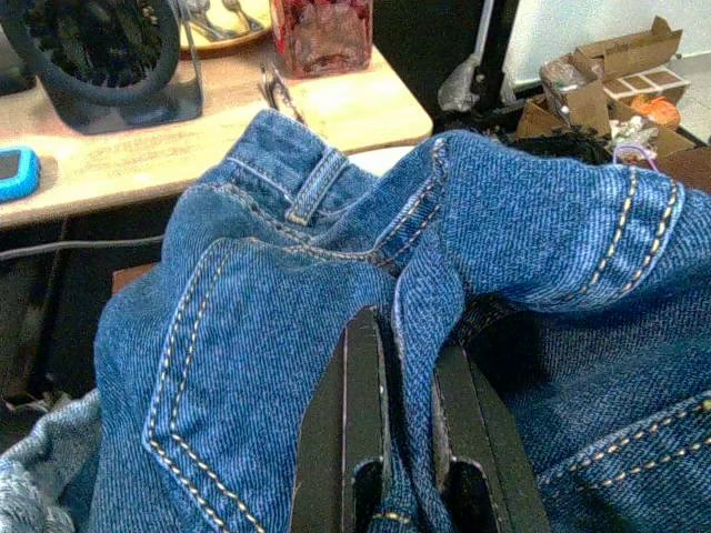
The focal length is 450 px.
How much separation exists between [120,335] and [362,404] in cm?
9.0

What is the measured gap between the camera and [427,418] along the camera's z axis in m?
0.077

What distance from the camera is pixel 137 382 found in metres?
0.117

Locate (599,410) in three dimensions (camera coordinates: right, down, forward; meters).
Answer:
(0.049, 0.031, 0.090)

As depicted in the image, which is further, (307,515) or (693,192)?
(693,192)

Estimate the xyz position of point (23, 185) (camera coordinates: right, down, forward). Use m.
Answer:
(-0.320, -0.071, 0.427)

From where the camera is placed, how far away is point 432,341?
82mm

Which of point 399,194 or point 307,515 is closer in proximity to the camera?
point 307,515

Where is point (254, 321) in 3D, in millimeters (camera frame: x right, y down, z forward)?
(-27, 16, 117)

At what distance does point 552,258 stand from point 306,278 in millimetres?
64

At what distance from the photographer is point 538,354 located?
0.109m

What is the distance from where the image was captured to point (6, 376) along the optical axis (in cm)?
93.8

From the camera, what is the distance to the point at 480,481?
0.210 ft

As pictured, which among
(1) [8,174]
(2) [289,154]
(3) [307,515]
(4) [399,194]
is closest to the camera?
(3) [307,515]

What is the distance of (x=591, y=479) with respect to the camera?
8.6 cm

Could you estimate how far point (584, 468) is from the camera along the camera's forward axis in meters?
0.086

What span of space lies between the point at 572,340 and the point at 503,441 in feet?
0.154

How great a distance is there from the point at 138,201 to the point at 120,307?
1.121 feet

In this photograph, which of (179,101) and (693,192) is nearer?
(693,192)

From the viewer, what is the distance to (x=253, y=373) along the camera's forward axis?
111 mm

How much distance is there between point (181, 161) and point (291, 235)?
350mm

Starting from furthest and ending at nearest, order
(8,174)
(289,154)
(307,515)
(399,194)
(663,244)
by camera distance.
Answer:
(8,174)
(289,154)
(399,194)
(663,244)
(307,515)

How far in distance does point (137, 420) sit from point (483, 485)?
91 mm
